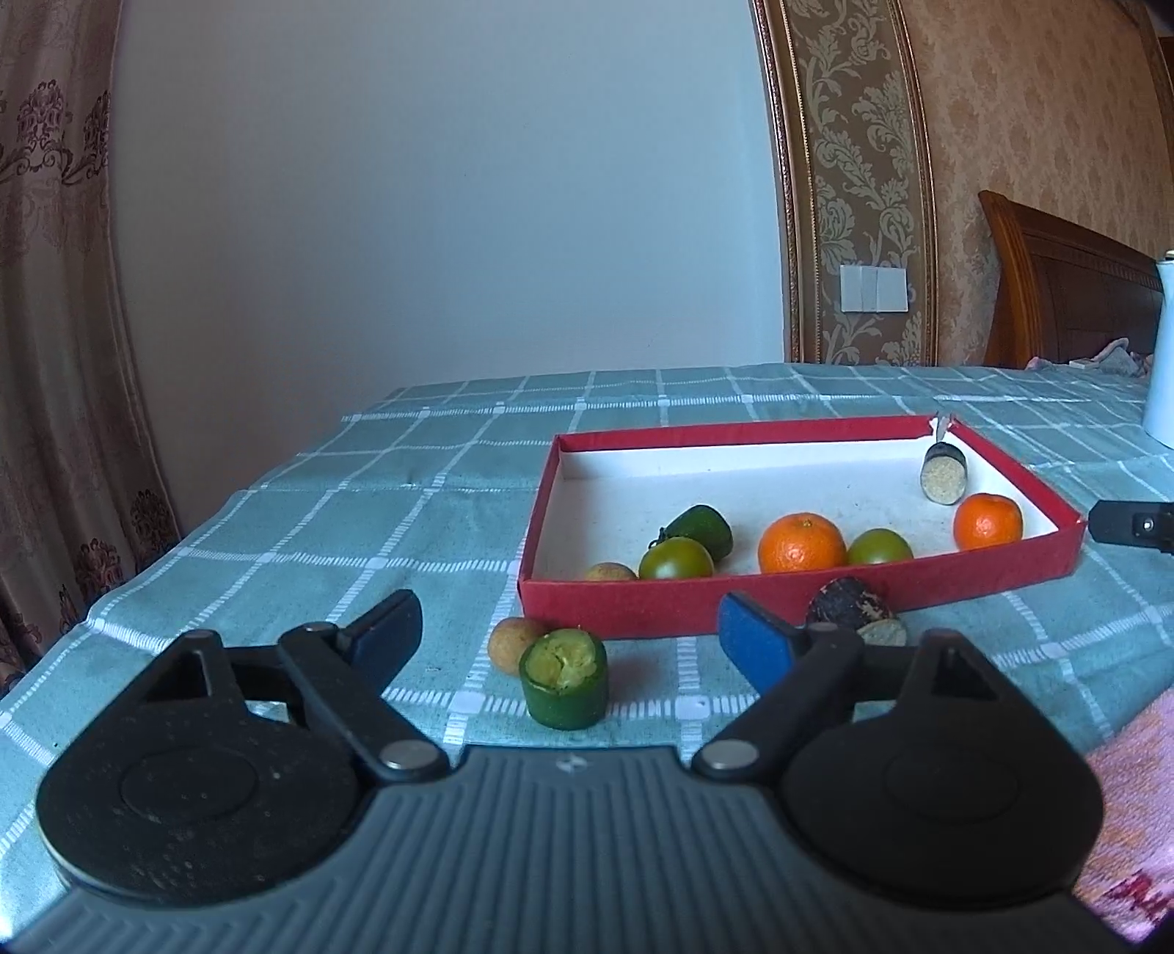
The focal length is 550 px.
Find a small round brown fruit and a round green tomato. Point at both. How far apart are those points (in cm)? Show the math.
Small round brown fruit: pixel (515, 634), depth ≈ 21.5 cm
Round green tomato: pixel (679, 558), depth ≈ 23.9 cm
Offset in the image plane ≈ 7.6 cm
Depth offset = 23.9 - 21.5 = 2.4 cm
Total distance = √(offset in the image plane² + depth offset²) = √(7.6² + 2.4²) = 8.0 cm
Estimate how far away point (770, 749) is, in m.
0.06
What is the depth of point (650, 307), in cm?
92.0
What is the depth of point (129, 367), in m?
0.78
